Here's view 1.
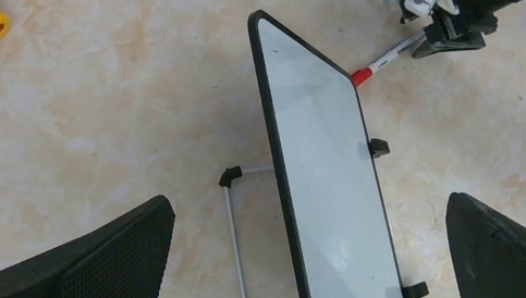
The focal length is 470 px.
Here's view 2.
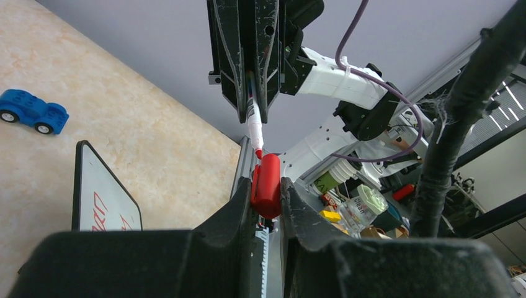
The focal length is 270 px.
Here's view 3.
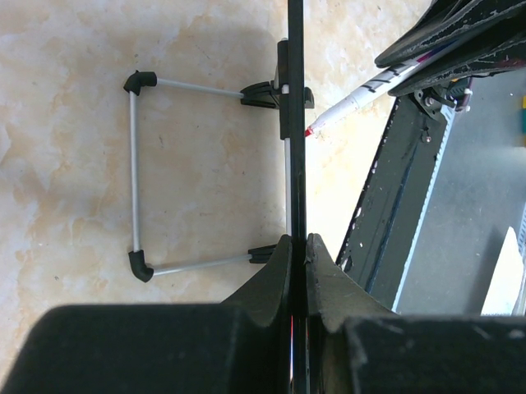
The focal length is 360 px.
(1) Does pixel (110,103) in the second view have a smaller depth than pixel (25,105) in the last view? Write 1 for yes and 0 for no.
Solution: 0
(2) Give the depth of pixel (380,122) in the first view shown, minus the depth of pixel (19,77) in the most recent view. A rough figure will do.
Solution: 26 centimetres
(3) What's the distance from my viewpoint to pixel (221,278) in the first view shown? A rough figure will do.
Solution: 44 centimetres
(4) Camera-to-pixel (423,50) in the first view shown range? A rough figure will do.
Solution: 49 centimetres
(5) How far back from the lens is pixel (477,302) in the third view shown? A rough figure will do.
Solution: 59 centimetres
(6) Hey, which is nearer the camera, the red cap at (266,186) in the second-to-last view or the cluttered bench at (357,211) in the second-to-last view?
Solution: the red cap
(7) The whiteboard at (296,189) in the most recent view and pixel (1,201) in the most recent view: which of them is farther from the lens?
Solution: pixel (1,201) in the most recent view
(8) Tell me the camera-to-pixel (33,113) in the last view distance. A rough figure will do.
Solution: 25 centimetres
